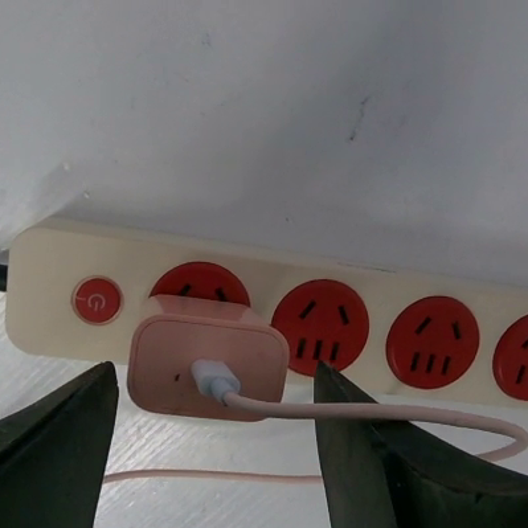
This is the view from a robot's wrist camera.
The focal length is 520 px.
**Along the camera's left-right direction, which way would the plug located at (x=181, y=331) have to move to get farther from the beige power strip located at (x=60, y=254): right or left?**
Right

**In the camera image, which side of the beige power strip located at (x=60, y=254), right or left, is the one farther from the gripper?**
Left

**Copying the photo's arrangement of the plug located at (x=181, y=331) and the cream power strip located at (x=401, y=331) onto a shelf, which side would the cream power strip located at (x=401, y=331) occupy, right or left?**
Right

